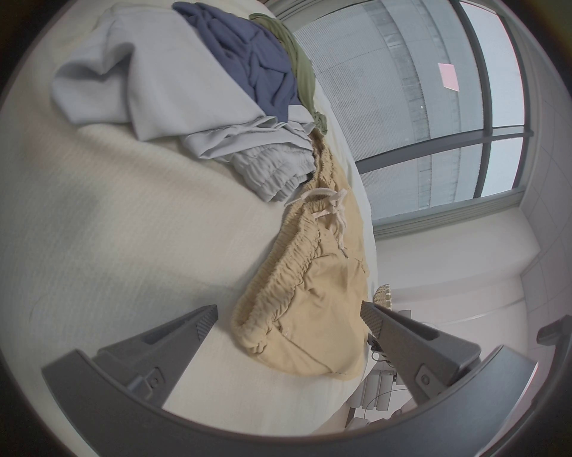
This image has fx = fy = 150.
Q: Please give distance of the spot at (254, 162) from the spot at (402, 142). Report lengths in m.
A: 1.798
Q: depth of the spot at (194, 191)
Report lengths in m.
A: 0.078
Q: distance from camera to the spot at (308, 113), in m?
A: 0.243
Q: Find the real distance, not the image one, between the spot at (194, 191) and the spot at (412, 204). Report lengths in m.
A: 2.272
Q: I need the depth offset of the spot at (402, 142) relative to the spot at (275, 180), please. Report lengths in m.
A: 1.070
